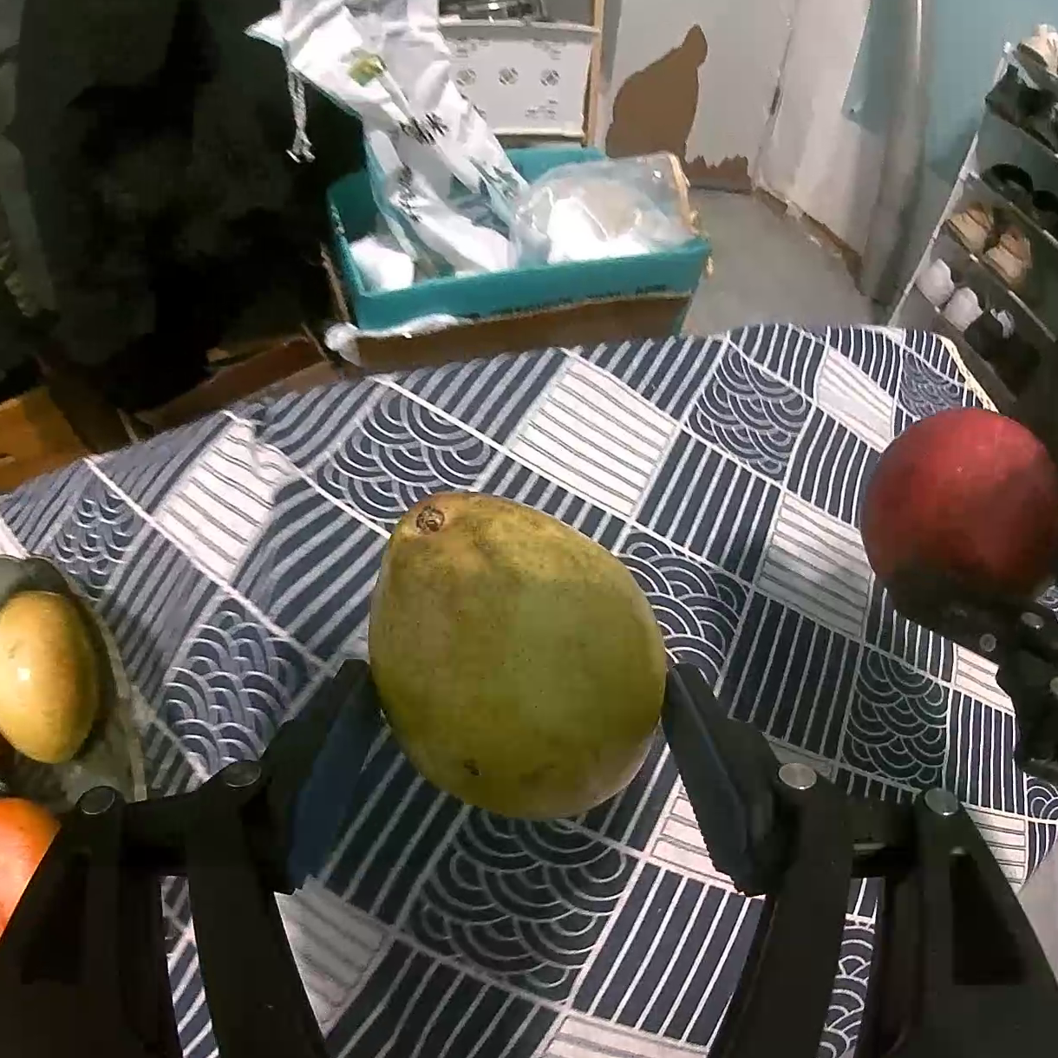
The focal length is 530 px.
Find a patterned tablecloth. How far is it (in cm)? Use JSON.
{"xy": [606, 431], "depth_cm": 28.7}
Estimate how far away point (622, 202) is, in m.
0.43
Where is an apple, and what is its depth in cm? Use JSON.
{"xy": [962, 500], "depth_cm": 10.5}
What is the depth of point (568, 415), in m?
0.28
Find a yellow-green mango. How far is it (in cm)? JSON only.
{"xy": [511, 652], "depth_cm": 8.9}
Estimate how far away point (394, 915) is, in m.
0.15
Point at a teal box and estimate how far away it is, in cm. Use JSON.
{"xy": [519, 292], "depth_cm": 41.8}
